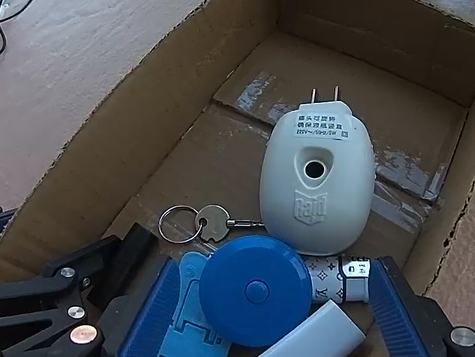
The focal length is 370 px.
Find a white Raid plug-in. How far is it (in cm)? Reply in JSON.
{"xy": [317, 188], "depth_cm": 15.3}
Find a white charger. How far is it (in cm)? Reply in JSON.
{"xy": [301, 353], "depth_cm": 12.9}
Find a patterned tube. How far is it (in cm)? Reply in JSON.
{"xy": [340, 278], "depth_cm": 16.7}
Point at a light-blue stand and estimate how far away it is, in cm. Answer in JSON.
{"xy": [185, 356], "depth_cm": 15.3}
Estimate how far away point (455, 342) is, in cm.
7.1
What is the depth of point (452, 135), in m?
0.21
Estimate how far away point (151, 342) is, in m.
0.09
